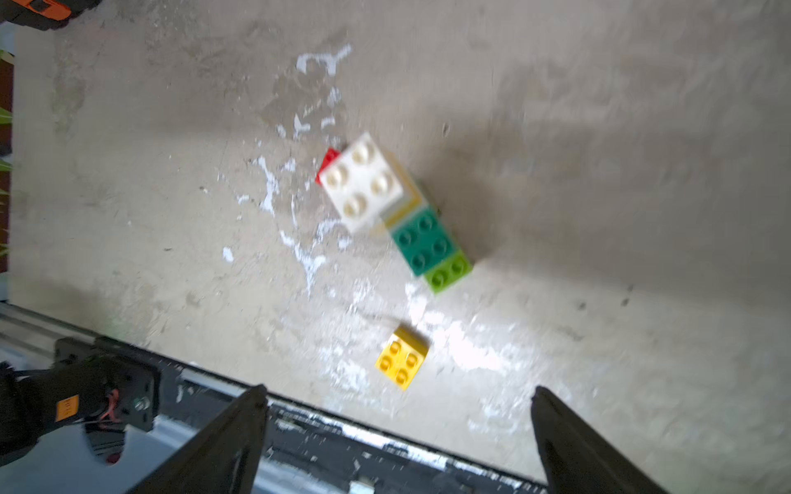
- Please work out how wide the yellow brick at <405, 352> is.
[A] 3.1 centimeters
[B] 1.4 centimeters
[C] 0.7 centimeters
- A
